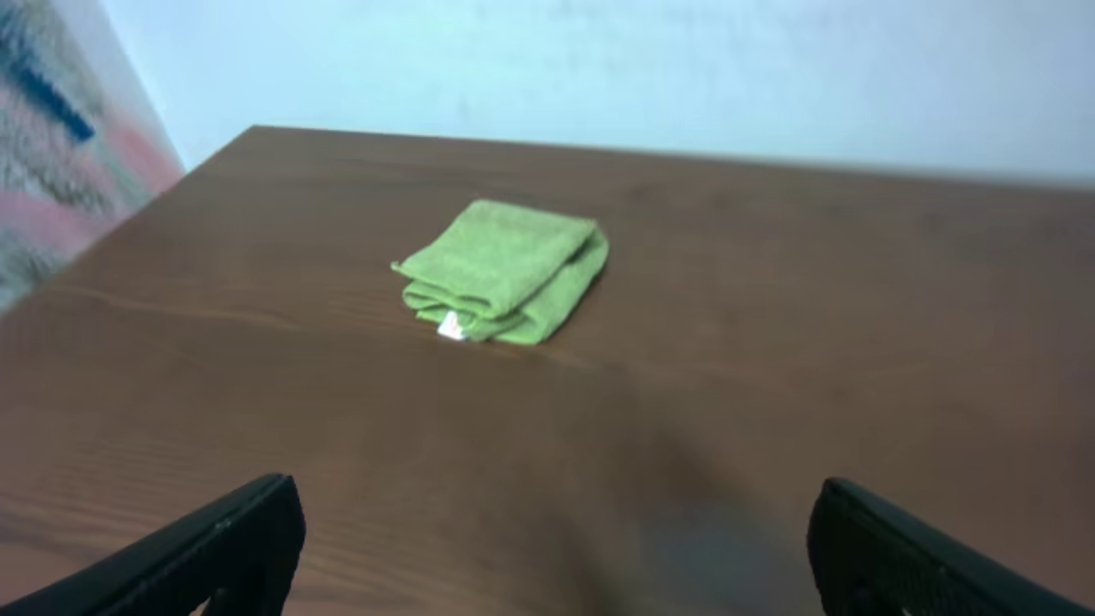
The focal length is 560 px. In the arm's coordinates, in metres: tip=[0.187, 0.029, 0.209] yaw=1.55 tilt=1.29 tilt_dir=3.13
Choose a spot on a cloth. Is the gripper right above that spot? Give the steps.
Cloth: at (510, 264)
Where the gripper would land: below the picture
Error right in the picture ≈ -0.038 m
Error up in the picture ≈ 0.313 m
Picture right, in the arm's axes = (cos(yaw), sin(yaw)) = (cos(1.55), sin(1.55)) = (0.021, 1.000)
Picture up, in the arm's axes = (-sin(yaw), cos(yaw)) = (-1.000, 0.021)
Move = error right × picture right + error up × picture up = -0.038 × (0.021, 1.000) + 0.313 × (-1.000, 0.021) = (-0.314, -0.031) m
Target = tip + move = (0.187, 0.029) + (-0.314, -0.031) = (-0.127, -0.002) m
Length of the move = √((-0.314)² + (-0.031)²) = 0.316 m
Lined up (within 0.02 m)? 0.316 ≥ 0.02, so no
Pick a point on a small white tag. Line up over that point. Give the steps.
Small white tag: at (450, 331)
Where the gripper would land: below the picture
Error right in the picture ≈ -0.085 m
Error up in the picture ≈ 0.265 m
Picture right, in the arm's axes = (cos(yaw), sin(yaw)) = (cos(1.55), sin(1.55)) = (0.021, 1.000)
Picture up, in the arm's axes = (-sin(yaw), cos(yaw)) = (-1.000, 0.021)
Move = error right × picture right + error up × picture up = -0.085 × (0.021, 1.000) + 0.265 × (-1.000, 0.021) = (-0.267, -0.079) m
Target = tip + move = (0.187, 0.029) + (-0.267, -0.079) = (-0.080, -0.050) m
Length of the move = √((-0.267)² + (-0.079)²) = 0.278 m
Lined up before moving (within 0.02 m)? 0.278 ≥ 0.02, so no
